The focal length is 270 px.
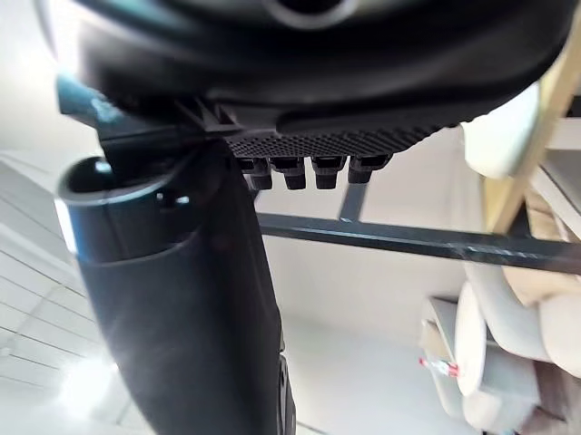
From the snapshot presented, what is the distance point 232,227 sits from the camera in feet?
0.183

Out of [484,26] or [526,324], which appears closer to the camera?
[484,26]

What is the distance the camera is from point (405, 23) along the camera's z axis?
0.040 metres

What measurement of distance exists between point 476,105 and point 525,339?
1354 millimetres

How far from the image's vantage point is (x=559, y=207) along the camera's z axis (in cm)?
66.6

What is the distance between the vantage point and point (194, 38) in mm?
41

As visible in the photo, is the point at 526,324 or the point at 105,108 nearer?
the point at 105,108

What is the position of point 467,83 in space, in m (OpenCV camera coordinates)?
(0.030, -0.024, 0.048)

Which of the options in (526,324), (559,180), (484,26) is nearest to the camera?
(484,26)

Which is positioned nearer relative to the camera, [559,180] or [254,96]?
[254,96]

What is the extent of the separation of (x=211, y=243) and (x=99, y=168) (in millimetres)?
24

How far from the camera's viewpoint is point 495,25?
40 mm

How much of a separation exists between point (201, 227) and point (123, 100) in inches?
1.00

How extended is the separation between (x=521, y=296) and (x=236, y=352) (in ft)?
4.117

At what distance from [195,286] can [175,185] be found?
0.019m

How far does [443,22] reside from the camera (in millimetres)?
40

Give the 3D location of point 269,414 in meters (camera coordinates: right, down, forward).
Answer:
(-0.007, 0.050, 0.072)

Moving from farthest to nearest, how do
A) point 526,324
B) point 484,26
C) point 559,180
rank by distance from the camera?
point 526,324
point 559,180
point 484,26

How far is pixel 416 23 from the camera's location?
0.131 ft

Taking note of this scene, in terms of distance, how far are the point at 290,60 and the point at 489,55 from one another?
32 mm

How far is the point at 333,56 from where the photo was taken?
0.142 feet

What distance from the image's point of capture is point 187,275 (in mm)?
50

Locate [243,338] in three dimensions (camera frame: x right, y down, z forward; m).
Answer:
(-0.011, 0.025, 0.060)
